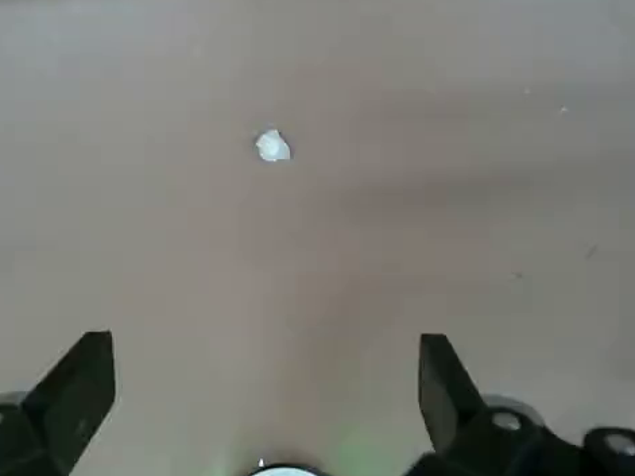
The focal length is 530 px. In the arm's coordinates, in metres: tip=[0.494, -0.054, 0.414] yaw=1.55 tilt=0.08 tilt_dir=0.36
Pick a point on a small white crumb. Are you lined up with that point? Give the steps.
Small white crumb: at (274, 146)
Where the gripper would land: (284, 141)
Error right in the image ≈ -0.011 m
Error up in the image ≈ -0.006 m
Image right, in the arm's axes = (cos(yaw), sin(yaw)) = (cos(1.55), sin(1.55)) = (0.021, 1.000)
Image up, in the arm's axes = (-sin(yaw), cos(yaw)) = (-1.000, 0.021)
Move = error right · image right + error up · image up = -0.011 · (0.021, 1.000) + (-0.006) · (-1.000, 0.021) = (0.006, -0.011) m
Goal = tip + move = (0.494, -0.054) + (0.006, -0.011) = (0.500, -0.065) m
Length of the move = √(0.006² + (-0.011)²) = 0.013 m
Lined up (within 0.02 m)? 0.013 < 0.02, so yes
